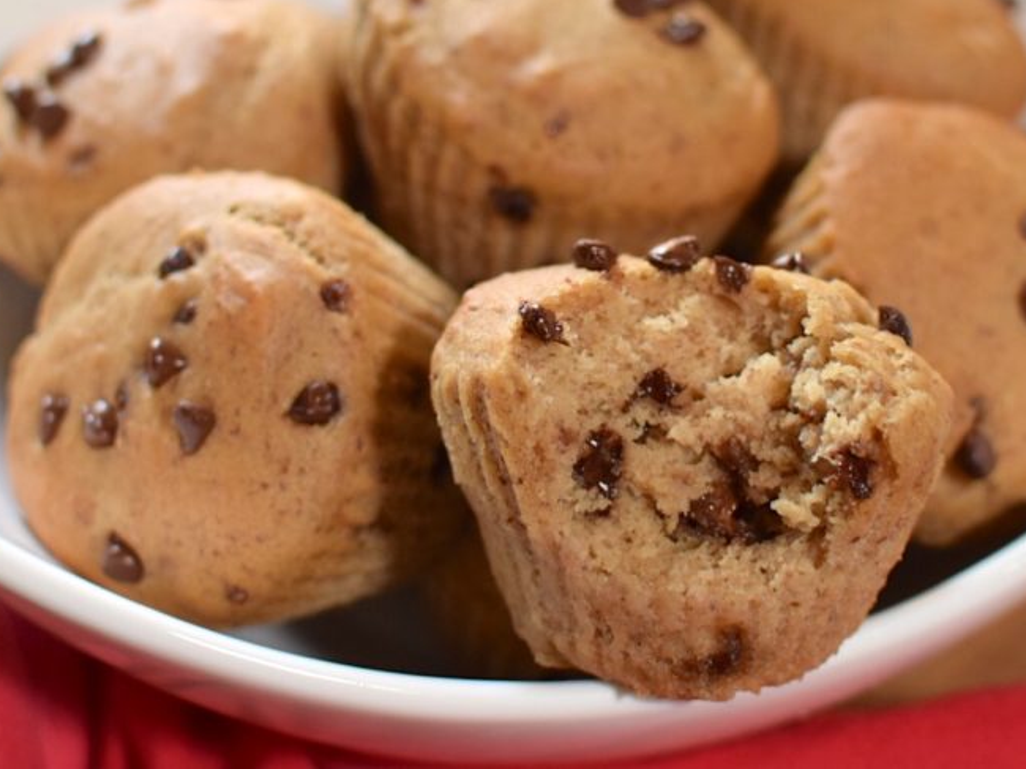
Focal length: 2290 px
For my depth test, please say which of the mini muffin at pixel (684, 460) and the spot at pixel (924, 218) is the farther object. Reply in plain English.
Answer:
The spot at pixel (924, 218) is the more distant one.
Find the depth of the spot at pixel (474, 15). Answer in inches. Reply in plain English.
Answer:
It's roughly 12.7 inches from the lens.
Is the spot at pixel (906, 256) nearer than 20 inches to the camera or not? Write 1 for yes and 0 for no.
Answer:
1
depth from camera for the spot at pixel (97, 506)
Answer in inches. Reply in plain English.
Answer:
About 11.6 inches.
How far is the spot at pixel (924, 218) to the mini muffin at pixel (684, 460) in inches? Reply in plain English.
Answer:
Close to 2.7 inches.
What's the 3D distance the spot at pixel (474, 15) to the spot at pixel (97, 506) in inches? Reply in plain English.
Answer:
Roughly 3.4 inches.
